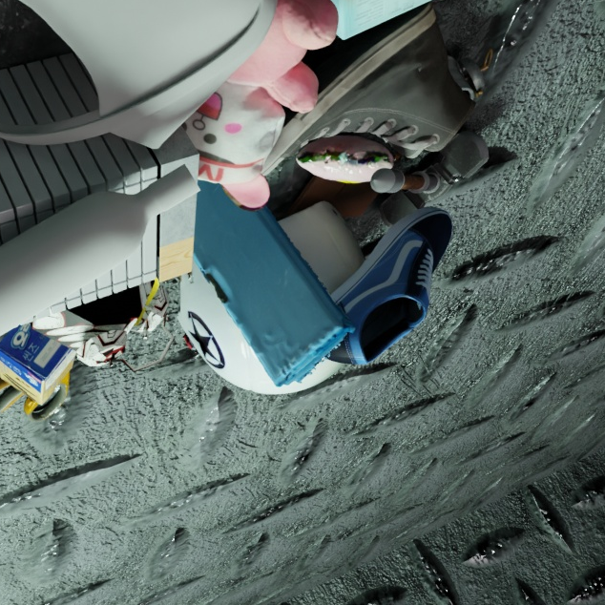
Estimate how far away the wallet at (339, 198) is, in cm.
102.4
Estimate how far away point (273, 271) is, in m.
0.822
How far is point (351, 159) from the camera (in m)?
0.910
